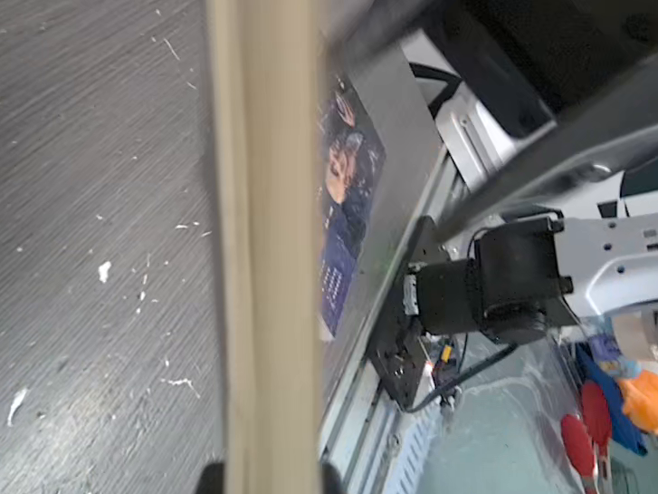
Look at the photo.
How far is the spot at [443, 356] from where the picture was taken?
62.0 cm.
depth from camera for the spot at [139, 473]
31.9 cm.
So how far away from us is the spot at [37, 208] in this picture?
28.9 cm.
